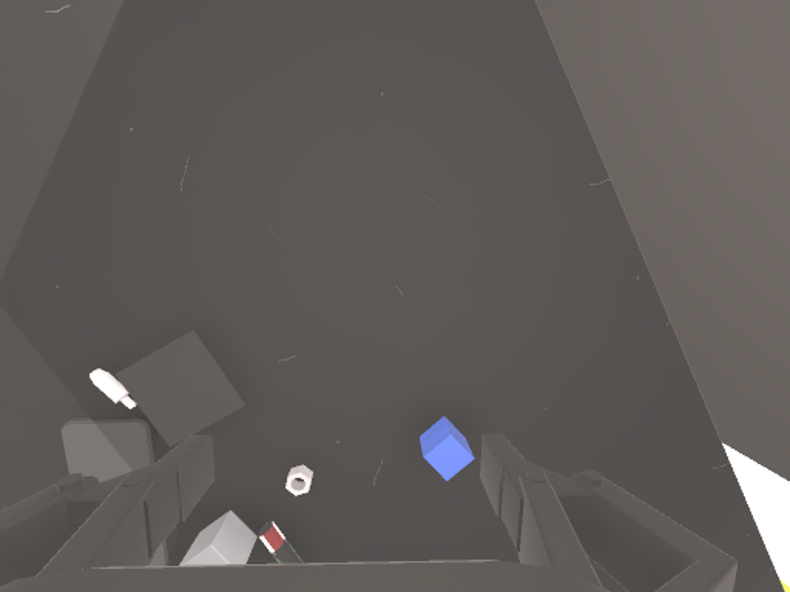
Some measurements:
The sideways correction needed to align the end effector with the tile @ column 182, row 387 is 14.7 centimetres left.
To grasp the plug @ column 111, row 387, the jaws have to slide left.
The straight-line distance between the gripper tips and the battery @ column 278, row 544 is 24.9 centimetres.
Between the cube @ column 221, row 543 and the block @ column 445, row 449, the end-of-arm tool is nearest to the block.
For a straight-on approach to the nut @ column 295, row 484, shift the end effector 6.4 centimetres left and 13.1 centimetres down.
